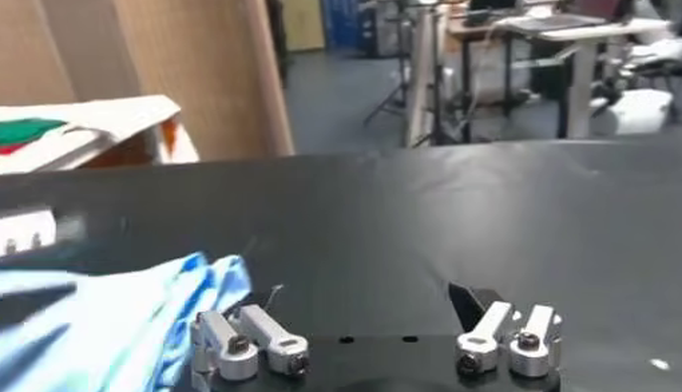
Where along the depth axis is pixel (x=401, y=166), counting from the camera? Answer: 56.8 cm
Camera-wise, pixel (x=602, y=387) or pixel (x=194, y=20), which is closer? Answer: Pixel (x=602, y=387)
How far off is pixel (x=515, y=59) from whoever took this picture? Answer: 387.3 cm
